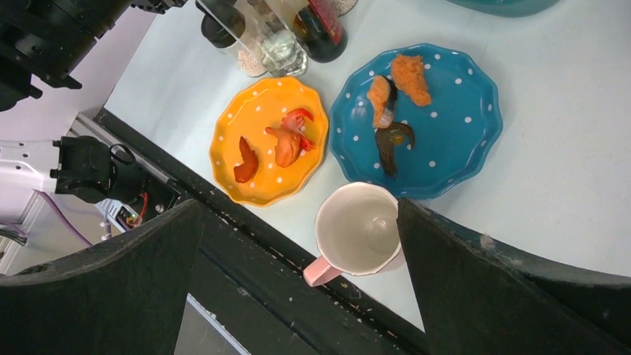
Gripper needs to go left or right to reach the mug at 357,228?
That's right.
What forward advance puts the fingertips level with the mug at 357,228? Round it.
11 centimetres.
